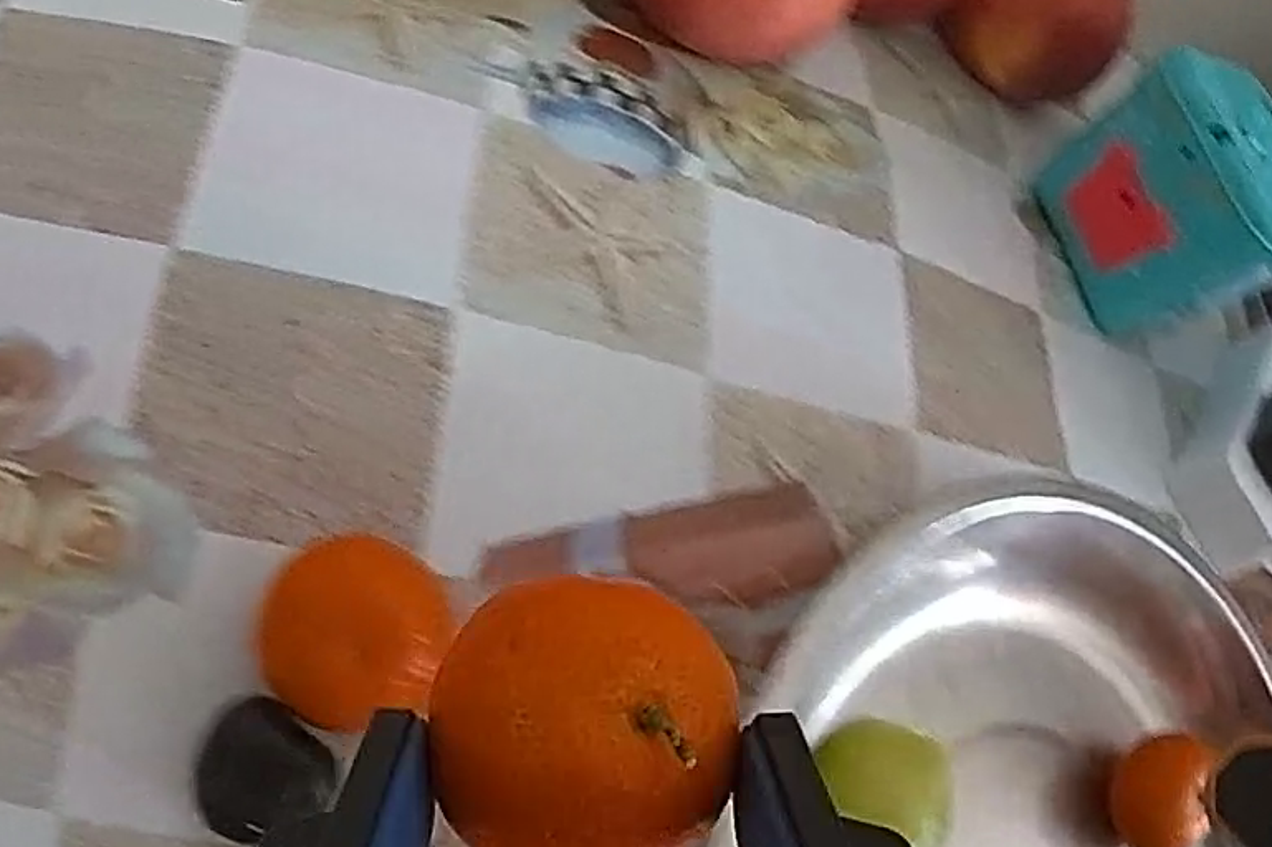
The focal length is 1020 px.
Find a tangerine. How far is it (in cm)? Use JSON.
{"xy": [586, 703], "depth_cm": 11.1}
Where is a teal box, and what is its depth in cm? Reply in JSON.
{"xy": [1183, 202], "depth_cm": 28.1}
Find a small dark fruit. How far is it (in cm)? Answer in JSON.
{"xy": [265, 770], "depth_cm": 16.7}
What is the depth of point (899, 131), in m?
0.322
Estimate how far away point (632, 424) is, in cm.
23.9
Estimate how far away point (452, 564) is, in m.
0.212
